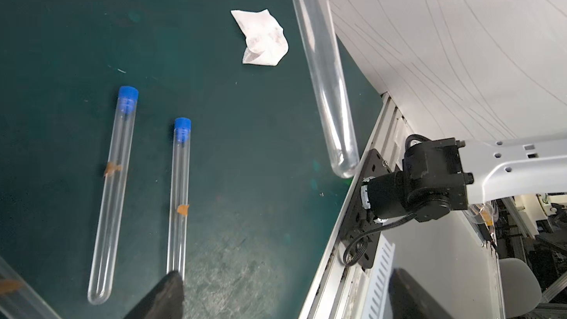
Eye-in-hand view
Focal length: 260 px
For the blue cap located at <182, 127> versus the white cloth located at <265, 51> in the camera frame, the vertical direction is down.
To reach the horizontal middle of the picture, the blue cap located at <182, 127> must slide right.
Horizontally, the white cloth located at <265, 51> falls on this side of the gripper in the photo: left
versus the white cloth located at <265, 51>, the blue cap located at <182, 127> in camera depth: closer
